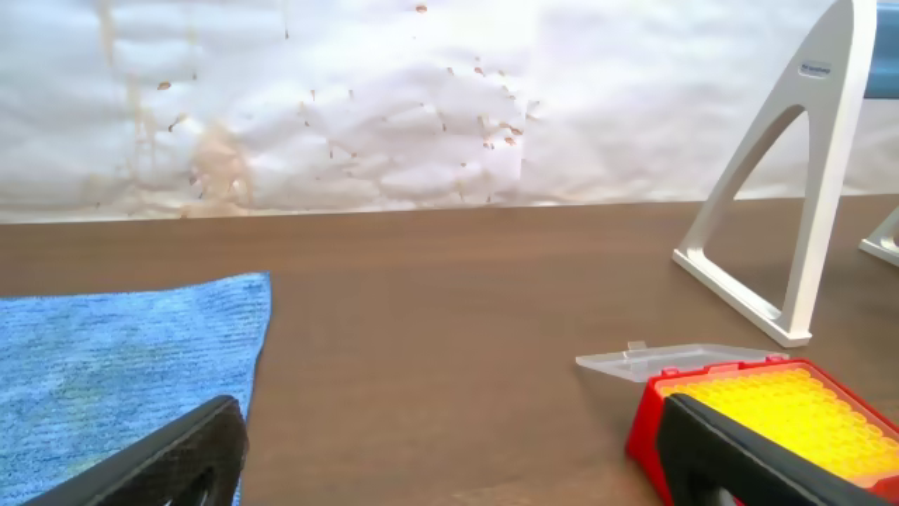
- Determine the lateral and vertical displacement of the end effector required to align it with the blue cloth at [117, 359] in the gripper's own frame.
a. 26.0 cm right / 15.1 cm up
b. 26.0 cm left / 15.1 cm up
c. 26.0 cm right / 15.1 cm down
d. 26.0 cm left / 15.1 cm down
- d.
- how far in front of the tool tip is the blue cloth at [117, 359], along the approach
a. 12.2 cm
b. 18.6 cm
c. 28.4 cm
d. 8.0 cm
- b.
